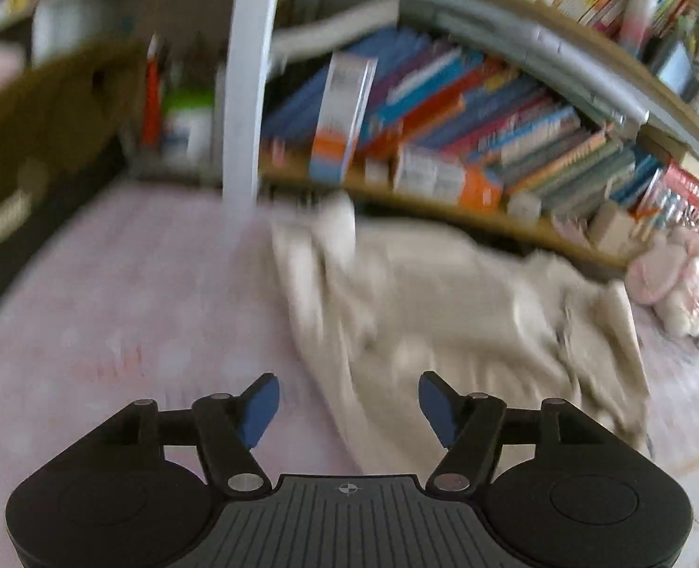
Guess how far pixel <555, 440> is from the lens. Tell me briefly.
Around 0.066 m.
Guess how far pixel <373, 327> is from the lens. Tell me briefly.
0.288 m, roughly.
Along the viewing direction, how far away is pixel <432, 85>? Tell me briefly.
0.392 m or so.
